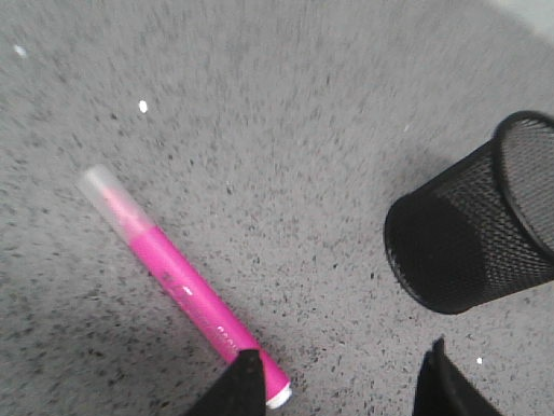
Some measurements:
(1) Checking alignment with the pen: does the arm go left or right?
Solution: Left
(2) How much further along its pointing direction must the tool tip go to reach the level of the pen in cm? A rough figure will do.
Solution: About 12cm
